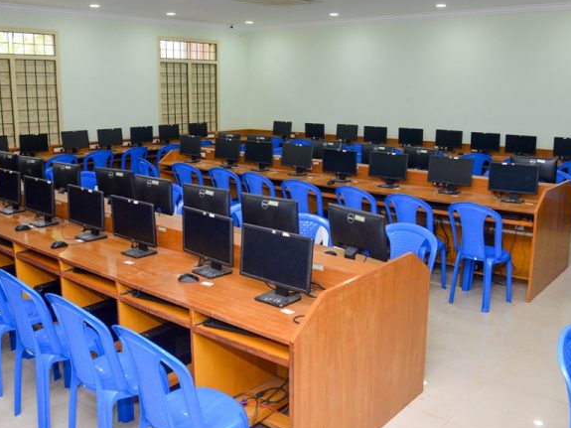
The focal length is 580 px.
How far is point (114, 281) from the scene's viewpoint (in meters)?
3.63

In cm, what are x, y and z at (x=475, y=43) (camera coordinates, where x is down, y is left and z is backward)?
(-279, -310, -943)

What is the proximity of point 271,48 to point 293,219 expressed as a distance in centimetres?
929

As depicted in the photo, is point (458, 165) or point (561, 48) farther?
point (561, 48)

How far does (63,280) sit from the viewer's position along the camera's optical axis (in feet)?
12.8

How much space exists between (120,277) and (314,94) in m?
8.81

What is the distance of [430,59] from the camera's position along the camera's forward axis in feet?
32.7

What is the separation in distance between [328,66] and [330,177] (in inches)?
188

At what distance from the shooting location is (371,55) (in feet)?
35.1

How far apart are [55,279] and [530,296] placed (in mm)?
3881

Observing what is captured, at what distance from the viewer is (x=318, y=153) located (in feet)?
28.7

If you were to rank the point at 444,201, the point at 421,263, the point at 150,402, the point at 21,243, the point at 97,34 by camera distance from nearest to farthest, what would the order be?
the point at 150,402 < the point at 421,263 < the point at 21,243 < the point at 444,201 < the point at 97,34

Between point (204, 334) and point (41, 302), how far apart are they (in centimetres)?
83

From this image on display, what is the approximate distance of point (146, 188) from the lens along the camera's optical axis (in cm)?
484

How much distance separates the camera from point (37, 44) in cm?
944

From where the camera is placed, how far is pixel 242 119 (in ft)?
42.4

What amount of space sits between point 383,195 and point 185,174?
9.97 feet

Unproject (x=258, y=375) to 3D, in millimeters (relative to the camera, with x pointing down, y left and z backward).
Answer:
(922, 152, -3374)

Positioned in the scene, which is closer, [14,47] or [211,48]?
[14,47]

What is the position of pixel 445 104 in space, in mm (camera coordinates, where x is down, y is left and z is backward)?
(-1874, -2741, -9923)

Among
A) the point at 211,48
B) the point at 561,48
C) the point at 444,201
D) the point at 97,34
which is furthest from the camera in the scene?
the point at 211,48

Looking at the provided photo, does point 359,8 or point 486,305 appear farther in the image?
point 359,8

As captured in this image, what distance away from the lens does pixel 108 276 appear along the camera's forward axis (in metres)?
3.54
